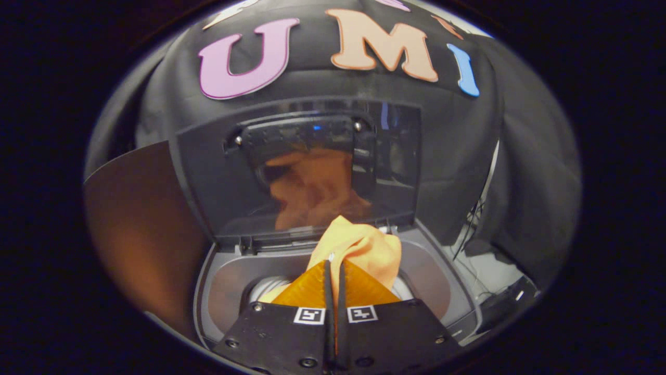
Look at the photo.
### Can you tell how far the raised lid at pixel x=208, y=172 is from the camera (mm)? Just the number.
189

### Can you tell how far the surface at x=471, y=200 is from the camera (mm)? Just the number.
625

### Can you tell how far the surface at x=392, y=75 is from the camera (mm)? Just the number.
318

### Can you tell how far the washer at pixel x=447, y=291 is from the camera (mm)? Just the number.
152

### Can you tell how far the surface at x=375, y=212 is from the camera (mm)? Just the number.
262

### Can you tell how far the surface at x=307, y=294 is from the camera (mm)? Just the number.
85

